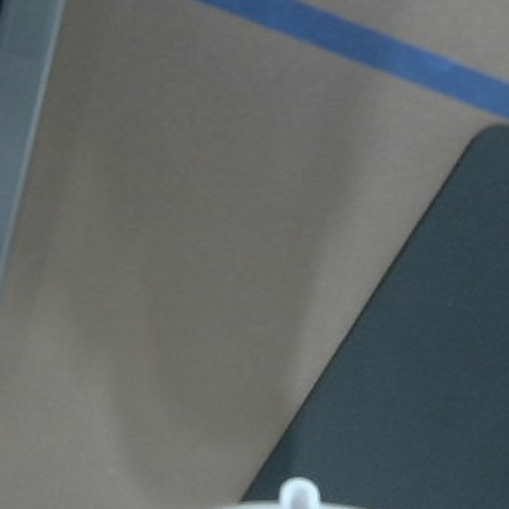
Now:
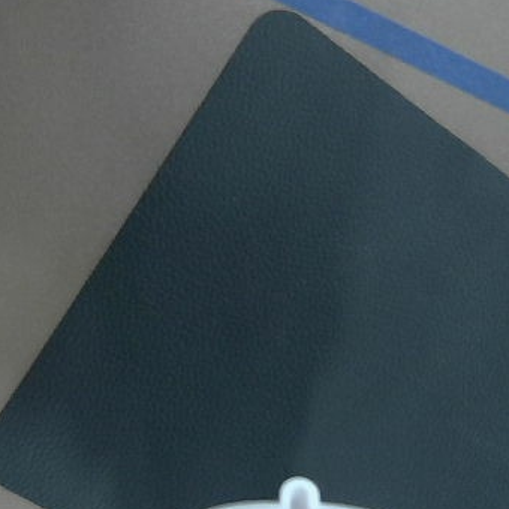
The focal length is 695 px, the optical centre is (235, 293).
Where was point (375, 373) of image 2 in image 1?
out of view
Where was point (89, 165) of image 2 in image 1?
[321, 278]
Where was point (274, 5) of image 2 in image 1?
[493, 118]
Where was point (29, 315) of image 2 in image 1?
[269, 408]
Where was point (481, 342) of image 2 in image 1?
out of view
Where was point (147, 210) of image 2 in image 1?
[372, 315]
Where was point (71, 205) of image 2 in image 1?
[305, 314]
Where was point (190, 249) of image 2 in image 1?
[409, 346]
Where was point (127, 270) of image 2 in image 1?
[354, 367]
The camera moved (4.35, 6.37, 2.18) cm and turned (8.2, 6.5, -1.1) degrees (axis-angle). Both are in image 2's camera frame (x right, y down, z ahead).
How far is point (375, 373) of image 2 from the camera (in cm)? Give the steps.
Same point in image 1: out of view, so can't triangulate
Depth ≈ 21.8 cm
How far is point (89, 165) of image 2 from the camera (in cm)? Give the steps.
Same point in image 1: (321, 278)
Lens distortion: small
With the camera's turn undone = (321, 278) rotated by (-8.2, -6.5, 1.1) degrees = (241, 379)
Shift in y = 379 - 165 = 214 px
Pixels from centre = 379 - 293 = 86 px
Depth = (focal length * move down - pixels from centre * move ahead) / shift = (695 * 6.37 - 86 * 2.18) / 214 = (4427.15 - 187.48) / 214 = 4239.67 / 214 = 19.8 cm
